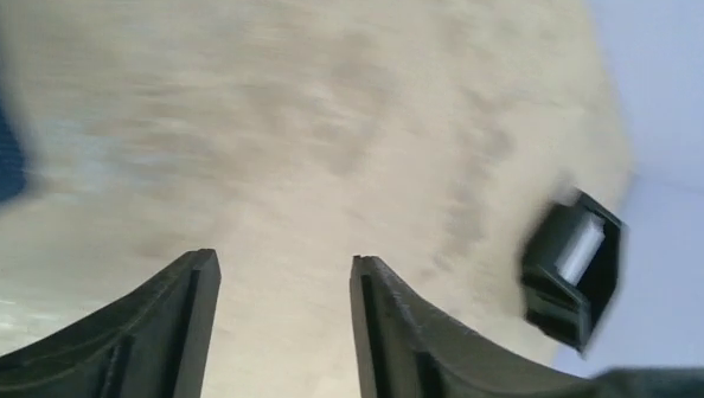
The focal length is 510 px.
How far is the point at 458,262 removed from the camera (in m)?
0.50

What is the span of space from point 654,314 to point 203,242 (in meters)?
0.87

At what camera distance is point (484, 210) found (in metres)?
0.51

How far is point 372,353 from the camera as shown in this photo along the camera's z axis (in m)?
0.11

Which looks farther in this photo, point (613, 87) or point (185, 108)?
point (613, 87)

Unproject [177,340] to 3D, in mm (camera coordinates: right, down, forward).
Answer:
(-36, 29, 103)

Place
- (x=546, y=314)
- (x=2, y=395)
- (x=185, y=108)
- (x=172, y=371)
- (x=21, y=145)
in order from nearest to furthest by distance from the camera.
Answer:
(x=2, y=395), (x=172, y=371), (x=21, y=145), (x=185, y=108), (x=546, y=314)

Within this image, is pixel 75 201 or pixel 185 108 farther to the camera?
pixel 185 108

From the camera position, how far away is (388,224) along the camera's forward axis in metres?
0.39

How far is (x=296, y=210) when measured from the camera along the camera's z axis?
12.13 inches

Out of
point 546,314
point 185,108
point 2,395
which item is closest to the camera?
point 2,395

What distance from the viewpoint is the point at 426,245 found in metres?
0.44

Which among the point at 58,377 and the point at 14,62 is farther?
the point at 14,62

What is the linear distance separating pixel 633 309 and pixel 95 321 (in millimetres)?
985

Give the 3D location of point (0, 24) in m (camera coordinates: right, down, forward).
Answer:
(-0.122, -0.061, 0.164)

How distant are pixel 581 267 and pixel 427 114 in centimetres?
36.1

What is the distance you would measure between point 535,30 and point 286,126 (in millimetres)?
304

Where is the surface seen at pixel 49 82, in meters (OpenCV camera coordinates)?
(-0.115, -0.044, 0.182)

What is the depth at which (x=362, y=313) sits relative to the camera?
0.424 feet

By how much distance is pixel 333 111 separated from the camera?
30.6 cm

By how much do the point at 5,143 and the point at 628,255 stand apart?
987 millimetres

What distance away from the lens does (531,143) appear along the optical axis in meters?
0.55
